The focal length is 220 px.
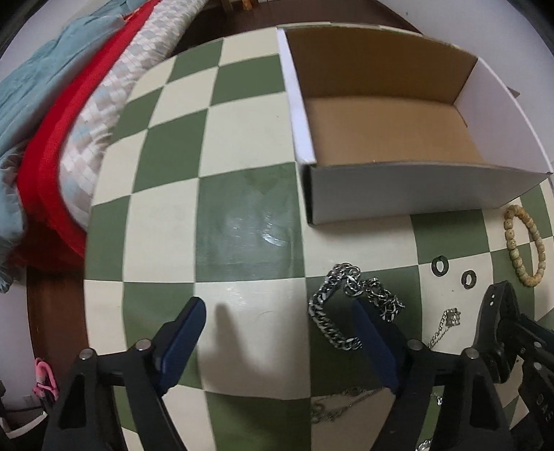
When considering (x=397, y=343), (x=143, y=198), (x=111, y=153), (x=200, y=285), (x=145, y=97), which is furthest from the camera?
(x=145, y=97)

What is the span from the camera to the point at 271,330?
12.5 cm

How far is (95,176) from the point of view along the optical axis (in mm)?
213

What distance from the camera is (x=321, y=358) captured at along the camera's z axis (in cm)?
11.6

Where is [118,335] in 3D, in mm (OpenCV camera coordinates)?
(-138, 93, 138)

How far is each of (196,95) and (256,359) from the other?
248 millimetres

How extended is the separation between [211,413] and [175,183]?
181mm

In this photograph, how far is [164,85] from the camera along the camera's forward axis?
218 millimetres

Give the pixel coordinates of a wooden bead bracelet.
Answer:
[525,246]

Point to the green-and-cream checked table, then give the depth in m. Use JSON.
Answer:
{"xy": [239, 225], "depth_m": 0.147}

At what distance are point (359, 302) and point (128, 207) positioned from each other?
0.648 ft

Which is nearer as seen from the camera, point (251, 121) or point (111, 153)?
point (251, 121)

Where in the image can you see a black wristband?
(493, 332)

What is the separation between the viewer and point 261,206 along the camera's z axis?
0.149m

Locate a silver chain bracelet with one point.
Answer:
(352,311)

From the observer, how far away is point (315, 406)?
106 millimetres

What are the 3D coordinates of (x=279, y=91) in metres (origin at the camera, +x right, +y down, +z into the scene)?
(0.002, -0.124, 0.178)

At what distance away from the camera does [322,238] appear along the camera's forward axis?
0.448 ft

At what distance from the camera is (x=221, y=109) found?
0.182 meters

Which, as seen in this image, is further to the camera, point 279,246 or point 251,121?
point 251,121

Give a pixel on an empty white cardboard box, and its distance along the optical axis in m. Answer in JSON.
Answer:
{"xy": [414, 195], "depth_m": 0.099}

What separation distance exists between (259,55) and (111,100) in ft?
0.849
